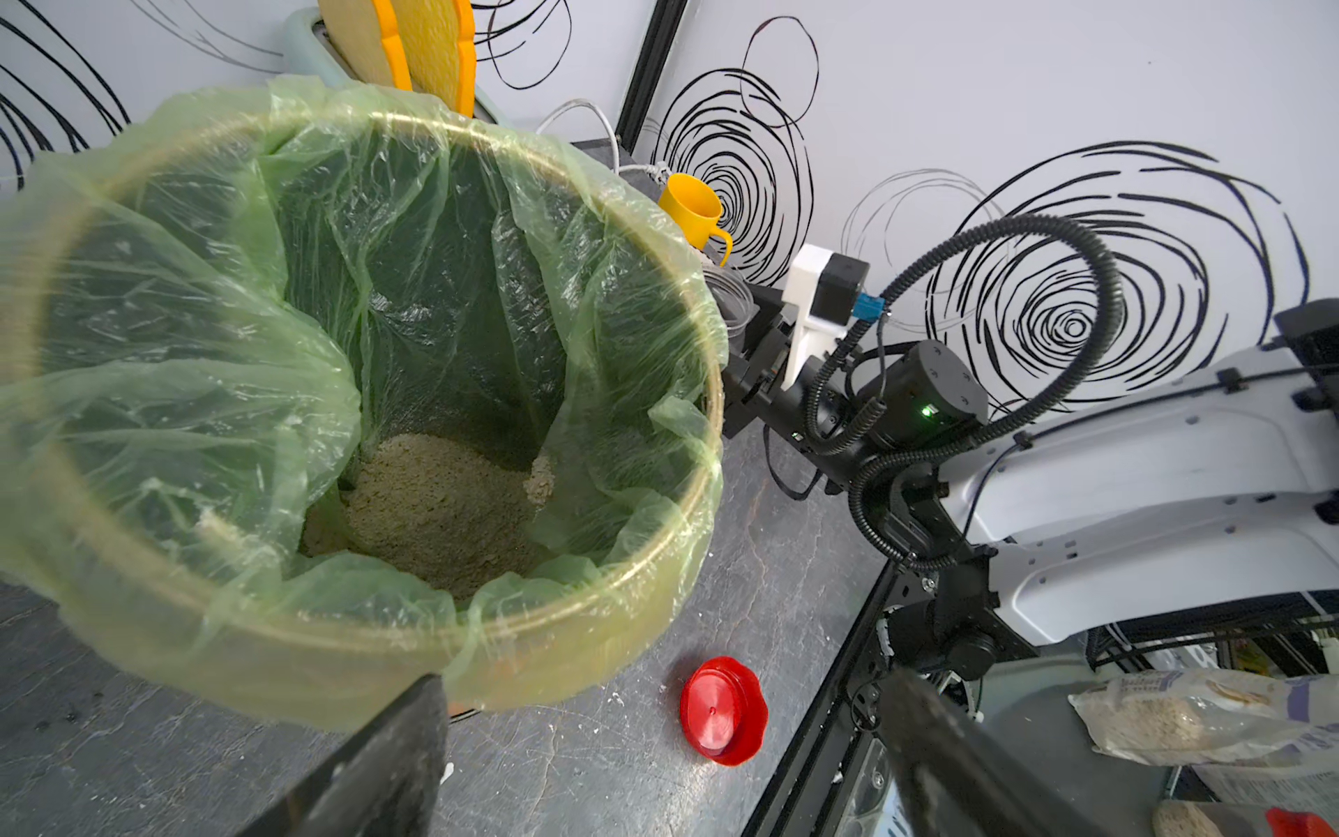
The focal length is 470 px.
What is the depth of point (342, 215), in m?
0.218
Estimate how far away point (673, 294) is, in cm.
23.6
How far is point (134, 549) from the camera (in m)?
0.103
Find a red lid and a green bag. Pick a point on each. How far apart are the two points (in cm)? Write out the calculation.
Red lid: at (722, 707), depth ≈ 40.4 cm
Green bag: at (318, 271), depth ≈ 23.0 cm
Offset across the image ≈ 37.2 cm
Depth offset = 40.4 - 23.0 = 17.4 cm
Distance = √(offset across the image² + depth offset²) = √(37.2² + 17.4²) = 41.1 cm
